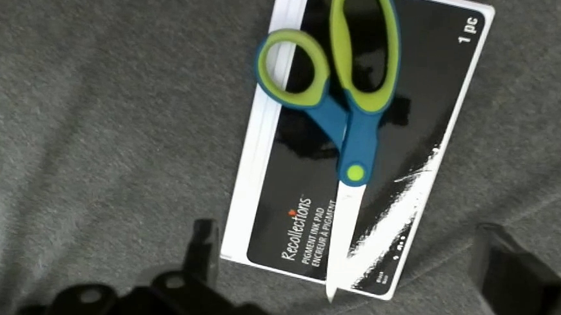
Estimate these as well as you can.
From the camera's point of view, is the point at (x=389, y=248) more than 7 inches away? Answer in JSON.
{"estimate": true}
Work out how far the flat black-and-white ink pad box near (x=423, y=69) is from the camera's viewpoint. I need it in inches. No need to be exact. Answer in JSON.
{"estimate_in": 12}
depth from camera for the scissors near (x=360, y=140)
I need it in inches. No need to be exact. Answer in JSON.
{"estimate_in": 12}
Tell me the distance between the camera and the point at (x=392, y=132). I need it in inches. No need to be exact. Answer in JSON.
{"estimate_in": 12}
For this image, determine the depth of the point at (x=430, y=103). I need it in inches. No need to be exact. Answer in JSON.
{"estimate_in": 12}
Straight-line distance, the flat black-and-white ink pad box near (x=423, y=69) to the scissors near (x=360, y=140) in inches? No need to be exact. Answer in JSON.
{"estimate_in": 2}
